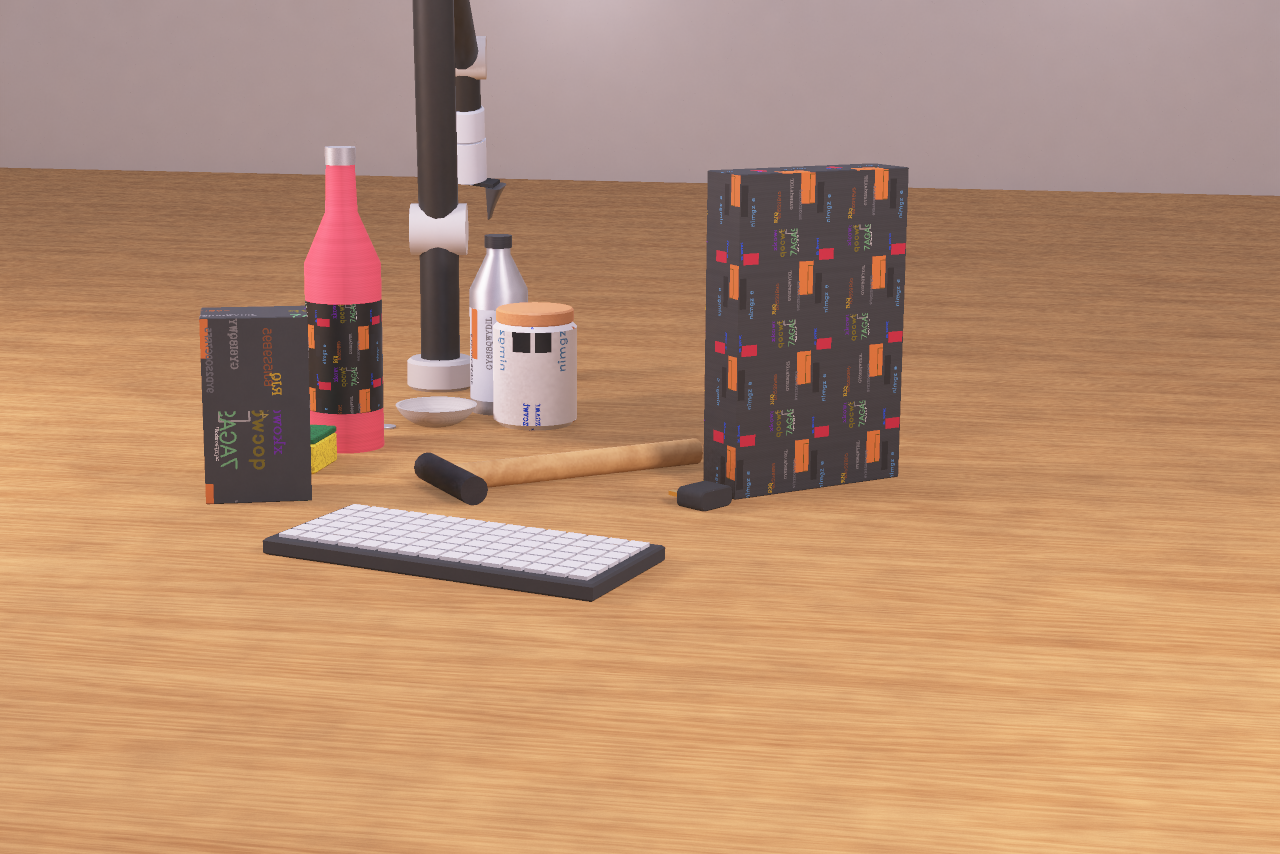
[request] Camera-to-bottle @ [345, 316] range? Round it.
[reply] 2.0 meters.
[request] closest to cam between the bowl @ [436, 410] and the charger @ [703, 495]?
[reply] The charger.
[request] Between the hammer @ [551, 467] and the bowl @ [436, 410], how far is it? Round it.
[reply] 0.3 meters.
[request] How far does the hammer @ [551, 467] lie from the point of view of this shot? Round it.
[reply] 1.9 meters.
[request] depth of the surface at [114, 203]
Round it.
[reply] 4.5 meters.
